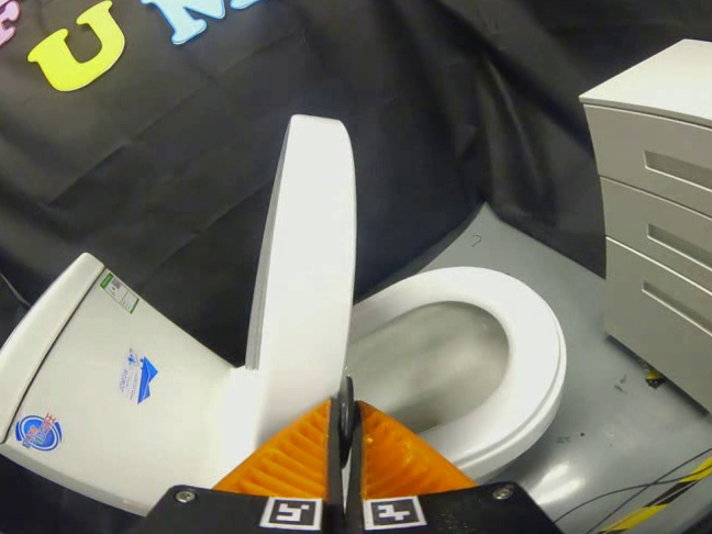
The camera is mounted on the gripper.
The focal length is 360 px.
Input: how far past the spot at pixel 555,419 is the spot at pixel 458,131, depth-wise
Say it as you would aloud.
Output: Twenty-two inches
